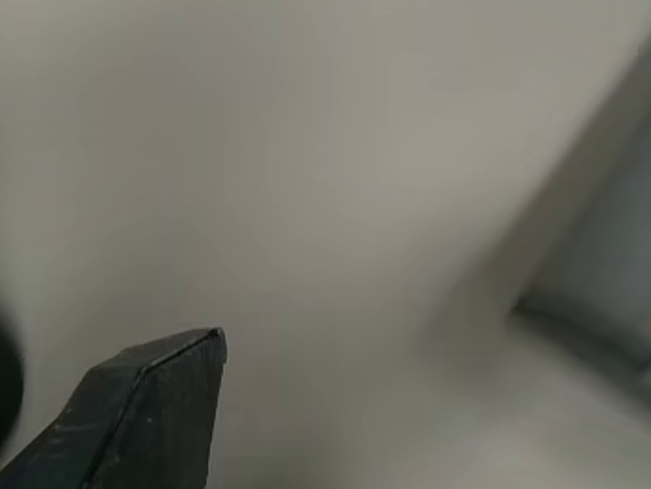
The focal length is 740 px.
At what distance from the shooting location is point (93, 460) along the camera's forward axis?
6.6 centimetres

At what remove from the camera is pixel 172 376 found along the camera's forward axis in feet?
0.273

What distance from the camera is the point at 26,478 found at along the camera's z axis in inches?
2.55

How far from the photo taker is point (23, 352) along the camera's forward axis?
0.179 m

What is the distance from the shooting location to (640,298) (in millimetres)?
142

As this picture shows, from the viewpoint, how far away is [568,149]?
188 millimetres

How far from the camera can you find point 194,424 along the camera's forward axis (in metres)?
0.092

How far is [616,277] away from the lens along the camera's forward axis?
145 millimetres

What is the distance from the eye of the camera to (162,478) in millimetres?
78
